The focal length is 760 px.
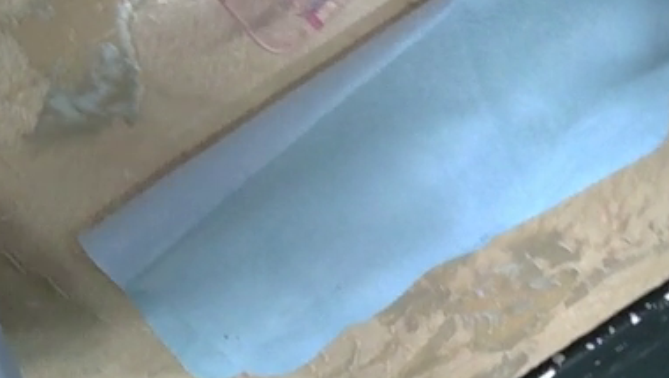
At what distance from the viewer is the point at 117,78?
143 millimetres

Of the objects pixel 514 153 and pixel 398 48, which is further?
pixel 514 153

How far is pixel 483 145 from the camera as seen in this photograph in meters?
0.174

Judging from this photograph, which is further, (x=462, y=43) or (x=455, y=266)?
(x=455, y=266)

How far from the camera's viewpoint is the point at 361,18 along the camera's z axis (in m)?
0.154

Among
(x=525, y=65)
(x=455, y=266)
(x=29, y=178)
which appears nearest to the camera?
(x=29, y=178)

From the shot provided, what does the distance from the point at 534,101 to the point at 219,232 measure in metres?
0.077

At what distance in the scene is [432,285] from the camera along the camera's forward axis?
19.4 centimetres

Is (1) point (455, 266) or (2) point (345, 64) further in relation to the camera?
(1) point (455, 266)

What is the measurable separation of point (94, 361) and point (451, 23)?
4.13 inches

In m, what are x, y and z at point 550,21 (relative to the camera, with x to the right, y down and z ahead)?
(0.046, -0.036, 0.164)

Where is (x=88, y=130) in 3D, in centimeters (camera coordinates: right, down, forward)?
(-4.4, -1.0, 14.6)

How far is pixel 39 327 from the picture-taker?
0.161m

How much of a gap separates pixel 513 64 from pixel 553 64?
1.1cm

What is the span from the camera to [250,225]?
0.533 feet

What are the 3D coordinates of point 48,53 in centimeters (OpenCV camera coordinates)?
(-4.8, -2.2, 13.8)

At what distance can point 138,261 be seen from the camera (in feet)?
0.509

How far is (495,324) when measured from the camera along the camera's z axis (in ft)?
0.686

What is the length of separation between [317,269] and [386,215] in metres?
0.020

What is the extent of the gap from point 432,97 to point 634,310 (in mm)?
112

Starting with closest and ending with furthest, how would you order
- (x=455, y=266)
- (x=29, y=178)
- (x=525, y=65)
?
(x=29, y=178)
(x=525, y=65)
(x=455, y=266)

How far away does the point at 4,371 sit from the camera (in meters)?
0.137

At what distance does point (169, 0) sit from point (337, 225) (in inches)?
2.32
